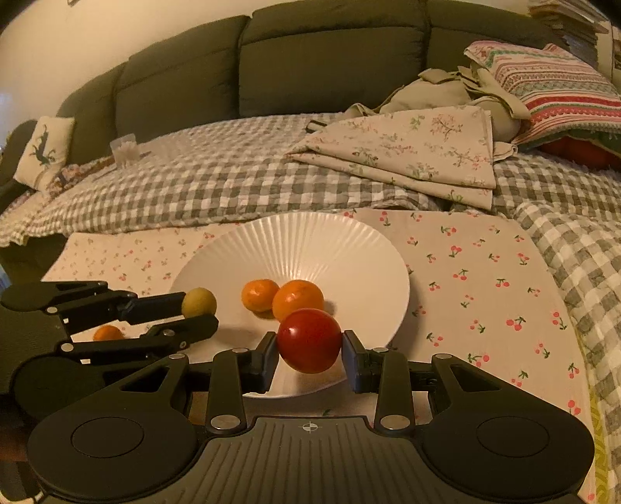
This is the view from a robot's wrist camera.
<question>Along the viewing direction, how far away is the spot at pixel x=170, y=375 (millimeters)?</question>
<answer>About 75 millimeters</answer>
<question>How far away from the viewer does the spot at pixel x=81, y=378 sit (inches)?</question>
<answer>About 3.5 inches</answer>
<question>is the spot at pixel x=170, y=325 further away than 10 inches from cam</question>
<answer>No</answer>
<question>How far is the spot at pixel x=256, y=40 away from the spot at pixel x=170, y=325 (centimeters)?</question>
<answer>About 96.5 centimeters</answer>
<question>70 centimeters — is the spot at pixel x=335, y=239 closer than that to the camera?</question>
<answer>Yes</answer>
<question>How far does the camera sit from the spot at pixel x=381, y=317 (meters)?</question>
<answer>About 0.211 meters</answer>
